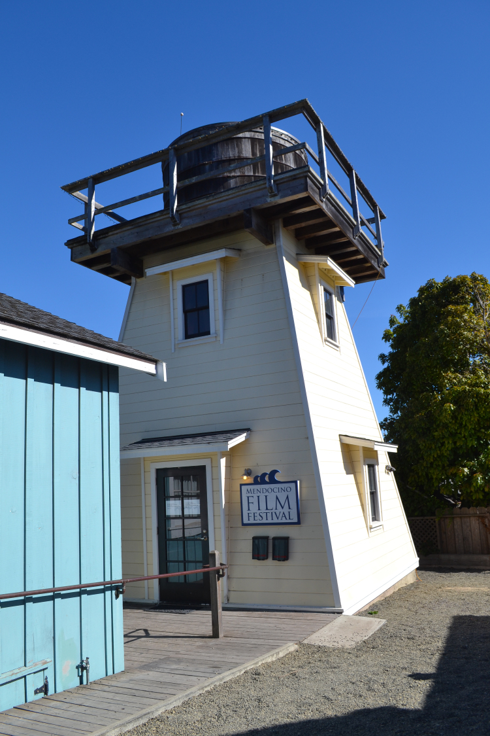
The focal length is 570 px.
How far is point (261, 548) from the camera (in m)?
8.320
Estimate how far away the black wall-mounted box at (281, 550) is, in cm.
818.8
